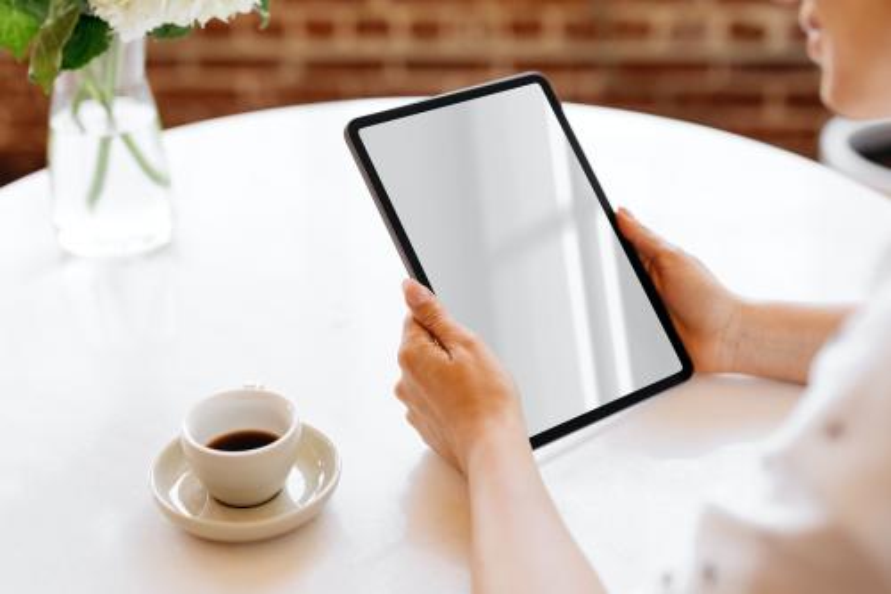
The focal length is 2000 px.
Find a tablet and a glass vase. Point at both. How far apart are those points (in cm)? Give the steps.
Tablet: at (521, 248), depth ≈ 144.2 cm
Glass vase: at (109, 157), depth ≈ 159.5 cm
Gap across the image ≈ 33.1 cm
Depth gap = 159.5 - 144.2 = 15.3 cm
Total distance = √(gap across the image² + depth gap²) = √(33.1² + 15.3²) = 36.5 cm
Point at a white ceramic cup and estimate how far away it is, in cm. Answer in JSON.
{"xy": [248, 462], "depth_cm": 128.5}
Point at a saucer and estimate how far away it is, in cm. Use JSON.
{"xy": [250, 519], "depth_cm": 130.4}
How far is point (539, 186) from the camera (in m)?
1.472
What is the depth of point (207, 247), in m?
1.657
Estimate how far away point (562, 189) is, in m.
1.478
